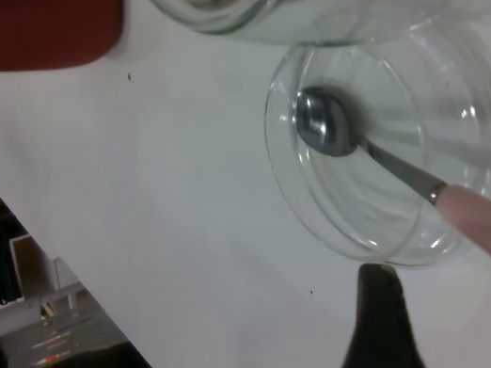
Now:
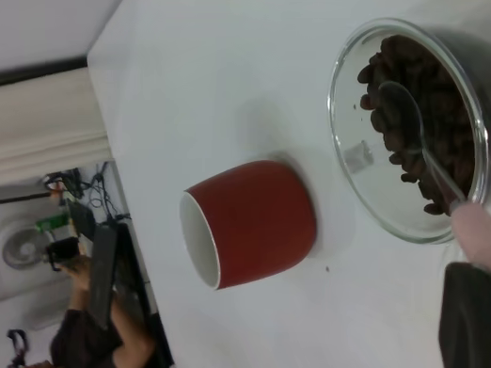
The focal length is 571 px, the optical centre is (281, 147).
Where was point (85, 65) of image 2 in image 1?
out of view
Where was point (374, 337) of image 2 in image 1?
[170, 167]
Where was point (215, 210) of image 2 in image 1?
out of view
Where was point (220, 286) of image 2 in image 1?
out of view
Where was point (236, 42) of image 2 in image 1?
out of view
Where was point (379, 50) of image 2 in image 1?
out of view
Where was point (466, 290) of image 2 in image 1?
on the gripper
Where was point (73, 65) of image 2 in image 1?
out of view
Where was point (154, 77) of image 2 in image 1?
out of view
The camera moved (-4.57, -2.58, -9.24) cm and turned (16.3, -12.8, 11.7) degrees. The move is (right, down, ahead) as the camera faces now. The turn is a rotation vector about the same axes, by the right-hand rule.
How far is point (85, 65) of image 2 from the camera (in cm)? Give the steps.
Same point in image 1: out of view, so can't triangulate
Estimated depth ≈ 100.5 cm
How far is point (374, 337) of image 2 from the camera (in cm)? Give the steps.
Same point in image 1: (170, 167)
Lens distortion: small
Corrected for the turn = (170, 167) rotated by (-16.3, 12.8, -11.7) degrees = (320, 344)
Parallax in x = 320 - 374 = -54 px
Pixels from centre = 320 - 281 = 39 px
Depth = (focal length × move right - pixels from centre × move ahead) / parallax = (571 × (-4.57) - 39 × (-9.24)) / (-54) = (-2609.47 - (-360.36)) / (-54) = -2249.11 / (-54) = 41.7 cm
